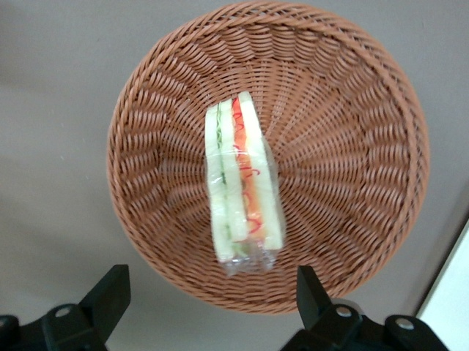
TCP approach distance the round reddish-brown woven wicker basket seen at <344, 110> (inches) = 5.3
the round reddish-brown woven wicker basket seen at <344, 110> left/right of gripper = right
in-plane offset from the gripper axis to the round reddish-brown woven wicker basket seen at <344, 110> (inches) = right 4.7, up 3.9
